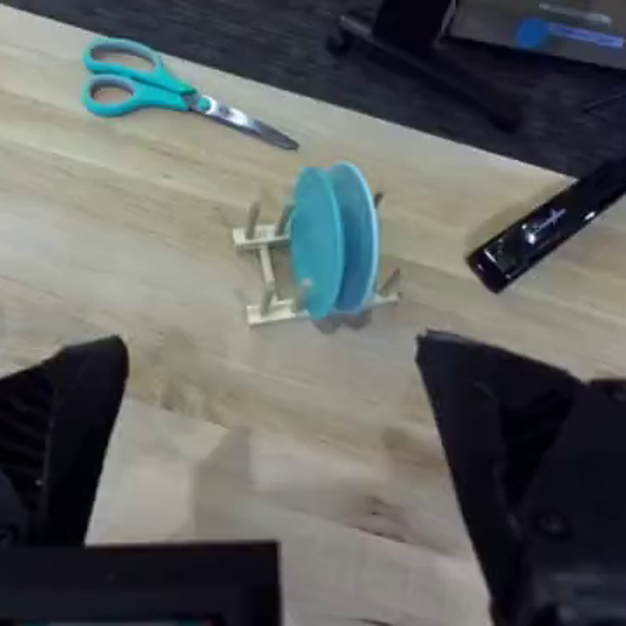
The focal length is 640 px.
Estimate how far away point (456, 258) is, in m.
0.561
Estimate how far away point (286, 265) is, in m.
0.540
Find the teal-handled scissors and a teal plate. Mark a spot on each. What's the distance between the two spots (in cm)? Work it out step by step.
Teal-handled scissors: pixel (153, 87), depth ≈ 57.2 cm
Teal plate: pixel (317, 219), depth ≈ 45.9 cm
Difference in the image plane ≈ 19.3 cm
Depth difference = 57.2 - 45.9 = 11.3 cm
Distance = √(difference in the image plane² + depth difference²) = √(19.3² + 11.3²) = 22.4 cm
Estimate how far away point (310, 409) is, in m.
0.504
